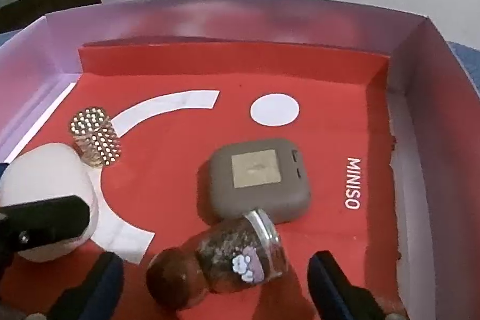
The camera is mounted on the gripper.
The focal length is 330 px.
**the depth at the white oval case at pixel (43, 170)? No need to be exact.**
About 17 centimetres.

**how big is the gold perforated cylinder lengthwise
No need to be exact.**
4 centimetres end to end.

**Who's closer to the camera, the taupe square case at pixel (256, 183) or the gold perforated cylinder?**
The taupe square case is closest.

